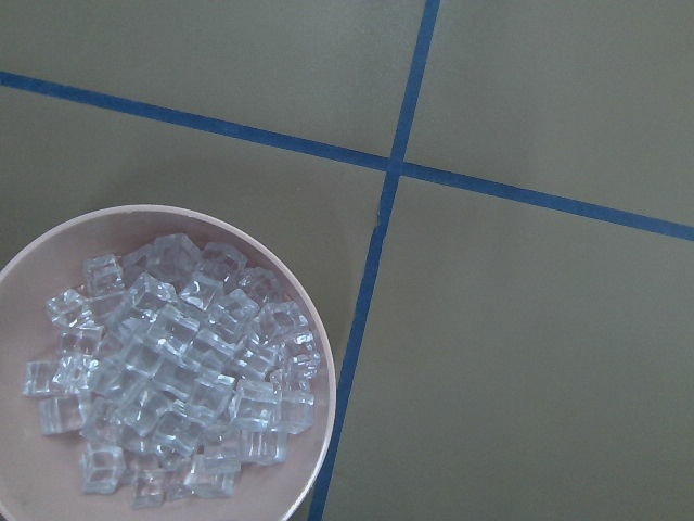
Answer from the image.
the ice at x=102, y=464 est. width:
27 millimetres
